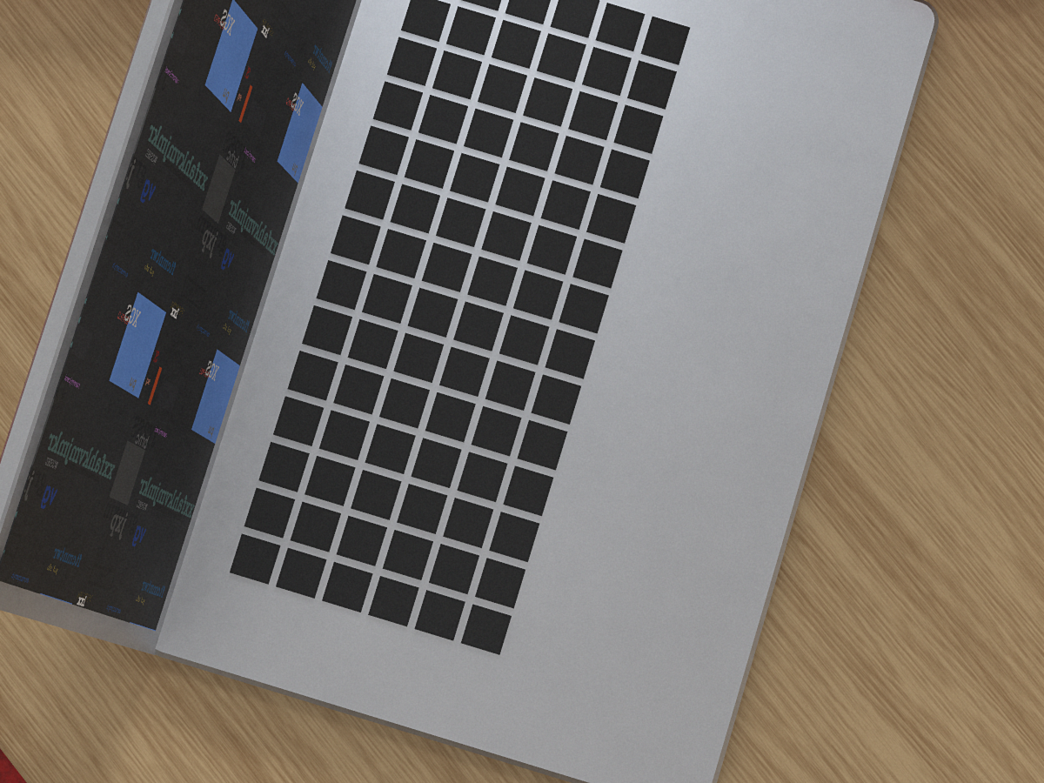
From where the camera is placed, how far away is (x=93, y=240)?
0.953 m

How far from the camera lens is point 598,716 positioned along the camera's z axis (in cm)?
113.9

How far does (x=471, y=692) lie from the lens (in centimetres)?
114.0

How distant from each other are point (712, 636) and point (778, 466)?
72 mm

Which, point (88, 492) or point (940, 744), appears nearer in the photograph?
point (88, 492)

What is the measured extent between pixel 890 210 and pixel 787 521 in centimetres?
13.5

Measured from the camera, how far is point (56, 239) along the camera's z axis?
1.172 m

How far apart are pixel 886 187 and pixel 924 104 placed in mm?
42

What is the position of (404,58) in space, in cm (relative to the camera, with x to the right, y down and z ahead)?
(-4.7, -13.4, 116.9)

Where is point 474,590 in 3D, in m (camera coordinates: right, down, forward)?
(-0.019, 0.078, 1.145)

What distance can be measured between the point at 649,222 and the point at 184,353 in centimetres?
20.4

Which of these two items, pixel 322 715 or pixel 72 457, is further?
pixel 322 715

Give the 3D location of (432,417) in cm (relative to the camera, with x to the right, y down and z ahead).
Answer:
(-3.5, 1.0, 115.2)

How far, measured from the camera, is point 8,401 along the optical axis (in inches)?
45.84

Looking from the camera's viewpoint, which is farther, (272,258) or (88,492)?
(272,258)

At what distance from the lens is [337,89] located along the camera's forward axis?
1169mm

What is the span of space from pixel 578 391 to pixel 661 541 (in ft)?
0.223

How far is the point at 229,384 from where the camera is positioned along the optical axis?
1.139 m

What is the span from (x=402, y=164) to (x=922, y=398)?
22.8 centimetres

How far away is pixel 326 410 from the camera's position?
1153 mm

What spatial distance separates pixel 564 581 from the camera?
1146 millimetres
